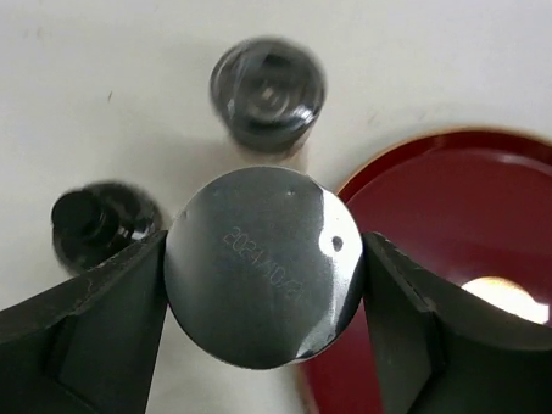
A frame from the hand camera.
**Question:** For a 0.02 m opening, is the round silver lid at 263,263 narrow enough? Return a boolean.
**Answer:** False

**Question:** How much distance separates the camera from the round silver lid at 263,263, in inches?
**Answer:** 5.1 in.

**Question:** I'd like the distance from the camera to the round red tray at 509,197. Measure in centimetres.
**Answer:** 37.8 cm.

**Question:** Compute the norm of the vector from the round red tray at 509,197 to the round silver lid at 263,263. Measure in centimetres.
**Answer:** 31.2 cm.

